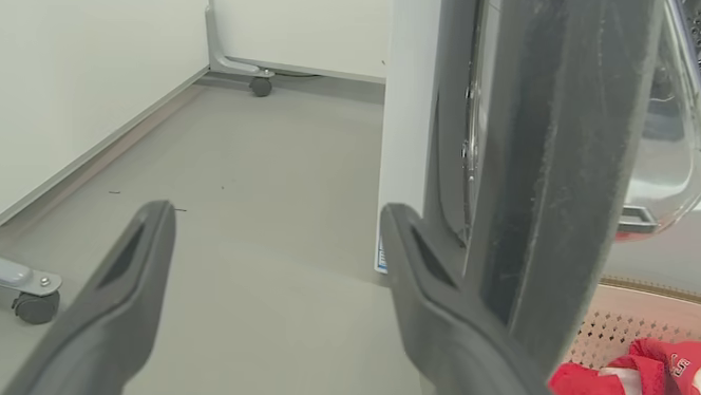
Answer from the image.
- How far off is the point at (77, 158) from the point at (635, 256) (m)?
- About 0.978 m, straight-line.
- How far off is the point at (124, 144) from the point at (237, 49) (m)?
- About 0.445 m, straight-line.
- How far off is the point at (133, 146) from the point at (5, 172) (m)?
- About 0.397 m, straight-line.
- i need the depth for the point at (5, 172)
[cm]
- Around 84.0 cm.
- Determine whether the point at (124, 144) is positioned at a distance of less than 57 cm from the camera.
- no
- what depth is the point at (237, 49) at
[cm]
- About 146.0 cm from the camera.
